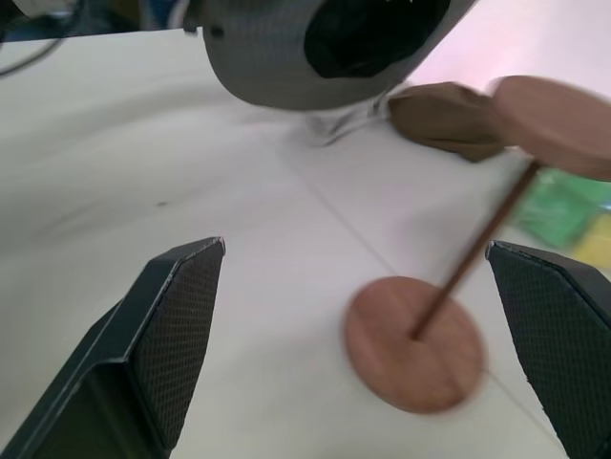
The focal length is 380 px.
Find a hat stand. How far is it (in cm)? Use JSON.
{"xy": [414, 346], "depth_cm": 33.4}
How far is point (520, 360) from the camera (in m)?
0.088
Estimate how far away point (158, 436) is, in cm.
6.5
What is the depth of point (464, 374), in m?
0.321
